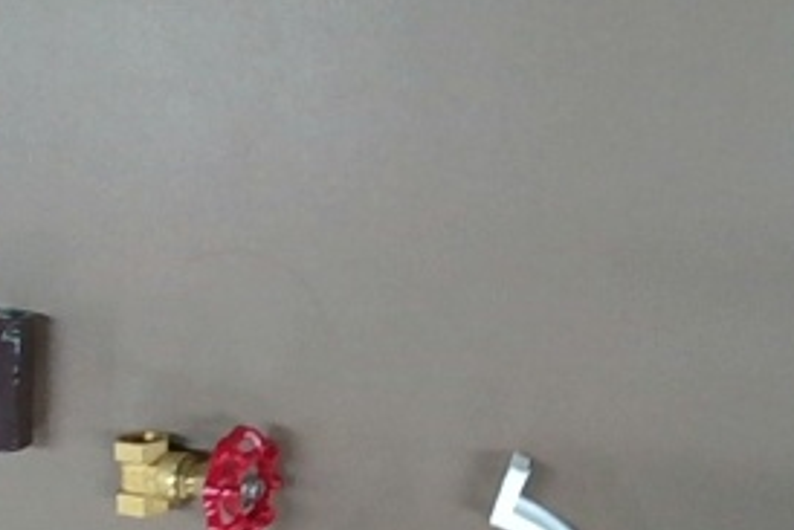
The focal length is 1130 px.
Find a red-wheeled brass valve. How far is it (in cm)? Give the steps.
Pixel: (233, 479)
Endpoints: (120, 486), (279, 486)
Size in pixels = 279 - 120 = 159 px
True size ≈ 7.2 cm
Depth = focal length × true size / size in pixels = 1130 × 7.2 / 159 = 51.2 cm
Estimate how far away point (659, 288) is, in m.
0.463
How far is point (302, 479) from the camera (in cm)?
50.8
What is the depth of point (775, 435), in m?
0.466
